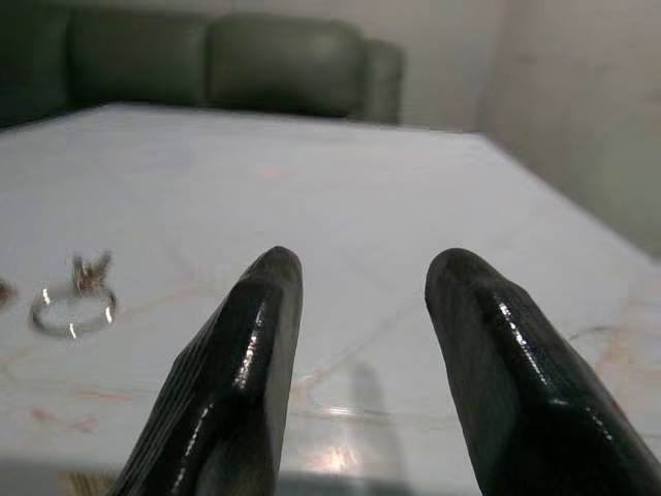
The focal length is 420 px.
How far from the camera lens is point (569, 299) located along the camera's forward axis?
0.978 feet

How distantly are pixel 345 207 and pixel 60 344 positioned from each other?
27.6 centimetres

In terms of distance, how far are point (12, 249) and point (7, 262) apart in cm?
2.1

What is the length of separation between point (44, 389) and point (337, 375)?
5.19 inches

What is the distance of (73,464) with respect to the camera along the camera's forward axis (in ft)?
0.51

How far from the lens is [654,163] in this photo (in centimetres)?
79.8

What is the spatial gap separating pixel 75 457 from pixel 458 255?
0.16 metres

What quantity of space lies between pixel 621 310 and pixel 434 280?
0.26m

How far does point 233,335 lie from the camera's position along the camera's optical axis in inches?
2.52

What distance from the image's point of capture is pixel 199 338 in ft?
0.22

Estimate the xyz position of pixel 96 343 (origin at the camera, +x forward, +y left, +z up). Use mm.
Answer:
(213, 119, -50)

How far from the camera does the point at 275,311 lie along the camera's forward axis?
0.07 meters

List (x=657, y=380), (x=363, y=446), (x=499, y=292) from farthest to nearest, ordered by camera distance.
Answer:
(x=657, y=380)
(x=363, y=446)
(x=499, y=292)

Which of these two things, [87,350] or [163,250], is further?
[163,250]

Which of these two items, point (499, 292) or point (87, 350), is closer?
point (499, 292)

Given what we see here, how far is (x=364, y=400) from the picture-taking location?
19.4 centimetres

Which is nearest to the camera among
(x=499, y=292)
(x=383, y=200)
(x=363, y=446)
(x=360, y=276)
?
(x=499, y=292)

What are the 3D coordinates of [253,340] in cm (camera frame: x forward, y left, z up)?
(6.3, 1.2, -1.5)

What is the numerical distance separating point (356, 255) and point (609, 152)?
33.36 inches

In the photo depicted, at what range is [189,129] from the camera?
29.73 inches

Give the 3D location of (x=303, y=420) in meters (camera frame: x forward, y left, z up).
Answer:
(0.180, 0.012, -0.076)

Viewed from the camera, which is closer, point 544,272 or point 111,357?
point 111,357

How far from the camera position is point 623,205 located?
2.798ft
